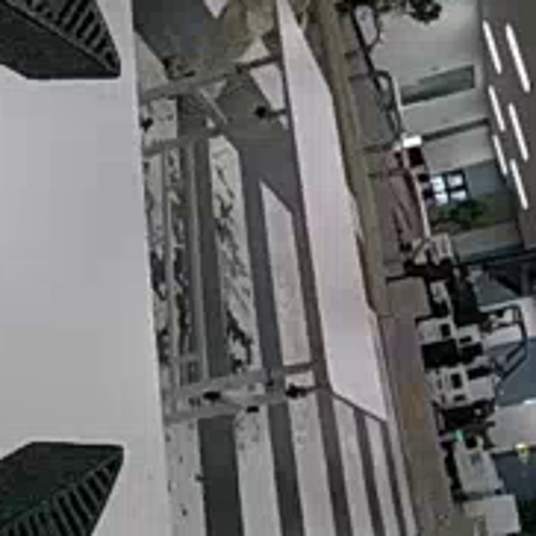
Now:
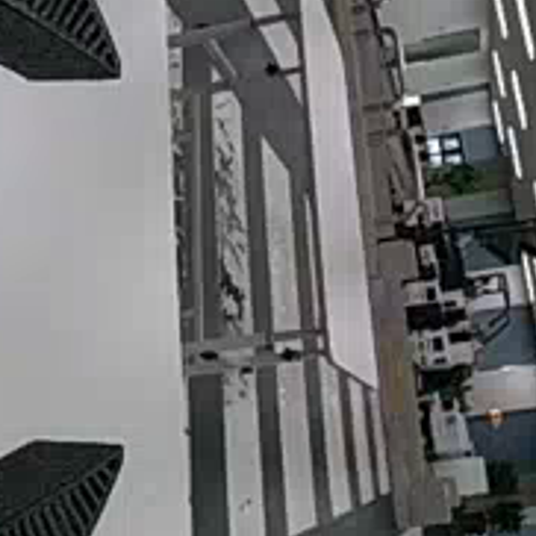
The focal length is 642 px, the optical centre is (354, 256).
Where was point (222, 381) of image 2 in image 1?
[233, 425]
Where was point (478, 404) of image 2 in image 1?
[503, 441]
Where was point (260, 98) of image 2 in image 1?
[255, 142]
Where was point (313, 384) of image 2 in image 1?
[329, 425]
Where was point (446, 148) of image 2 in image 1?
[450, 185]
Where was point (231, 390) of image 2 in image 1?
[243, 434]
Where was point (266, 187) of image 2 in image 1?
[268, 230]
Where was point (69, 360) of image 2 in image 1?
[32, 377]
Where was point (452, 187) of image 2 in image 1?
[459, 223]
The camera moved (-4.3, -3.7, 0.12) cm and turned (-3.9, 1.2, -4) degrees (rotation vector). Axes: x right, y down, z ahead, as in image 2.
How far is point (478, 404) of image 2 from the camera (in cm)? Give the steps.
In image 1: (503, 441)
Lens distortion: small
Without the rotation = (503, 441) rotated by (3.9, -1.2, 4) degrees = (475, 403)
Disparity in x = 475 - 478 = -3 px, too small to triangulate
Depth by eye ~ 1099.0 cm
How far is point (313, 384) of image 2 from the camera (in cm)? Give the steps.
In image 1: (329, 425)
Lens distortion: small
Without the rotation = (329, 425) rotated by (3.9, -1.2, 4) degrees = (306, 377)
Disparity in x = 306 - 313 = -7 px, too small to triangulate
Depth by eye ~ 409.6 cm
